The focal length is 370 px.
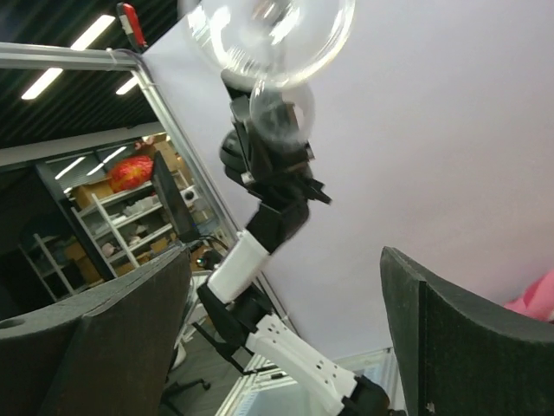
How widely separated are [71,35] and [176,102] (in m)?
2.368

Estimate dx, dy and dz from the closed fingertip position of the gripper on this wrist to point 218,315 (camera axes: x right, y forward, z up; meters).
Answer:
(-0.103, 0.498, -0.166)

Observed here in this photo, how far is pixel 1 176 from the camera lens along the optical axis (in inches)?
159.93

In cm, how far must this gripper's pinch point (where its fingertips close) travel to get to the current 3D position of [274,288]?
85.5

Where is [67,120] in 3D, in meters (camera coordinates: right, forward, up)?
(-2.217, 4.052, 0.932)

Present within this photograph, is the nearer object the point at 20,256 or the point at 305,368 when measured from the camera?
the point at 305,368

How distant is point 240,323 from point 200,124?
0.499m

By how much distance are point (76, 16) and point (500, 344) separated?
123.99 inches

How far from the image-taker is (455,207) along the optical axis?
0.742m

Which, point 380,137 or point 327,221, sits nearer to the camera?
point 380,137

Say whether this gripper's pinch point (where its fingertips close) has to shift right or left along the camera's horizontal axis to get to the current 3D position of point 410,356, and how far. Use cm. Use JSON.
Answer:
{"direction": "right", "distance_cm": 3.7}

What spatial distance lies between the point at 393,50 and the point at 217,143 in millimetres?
449

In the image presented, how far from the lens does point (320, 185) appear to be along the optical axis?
0.494 metres

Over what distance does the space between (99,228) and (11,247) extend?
0.955 metres

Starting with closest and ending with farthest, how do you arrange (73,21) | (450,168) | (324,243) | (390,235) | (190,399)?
(450,168)
(390,235)
(324,243)
(73,21)
(190,399)

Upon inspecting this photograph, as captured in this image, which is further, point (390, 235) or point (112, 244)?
point (112, 244)

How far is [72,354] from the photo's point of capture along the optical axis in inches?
2.97

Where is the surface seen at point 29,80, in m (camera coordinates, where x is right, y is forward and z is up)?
(-1.979, 3.080, 1.026)

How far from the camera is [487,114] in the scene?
66.8 cm

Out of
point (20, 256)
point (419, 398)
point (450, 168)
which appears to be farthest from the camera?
point (20, 256)

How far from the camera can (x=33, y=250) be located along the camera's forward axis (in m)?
4.369

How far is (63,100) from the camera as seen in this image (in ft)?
11.989

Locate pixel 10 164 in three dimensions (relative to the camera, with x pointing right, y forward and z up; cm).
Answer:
(-269.6, 391.3, 44.5)

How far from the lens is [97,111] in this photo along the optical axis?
165.71 inches

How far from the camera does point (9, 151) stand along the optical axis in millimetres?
3947

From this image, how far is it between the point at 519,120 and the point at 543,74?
8.3cm

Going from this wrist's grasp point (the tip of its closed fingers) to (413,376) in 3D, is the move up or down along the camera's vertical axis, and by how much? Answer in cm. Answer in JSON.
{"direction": "down", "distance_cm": 3.1}
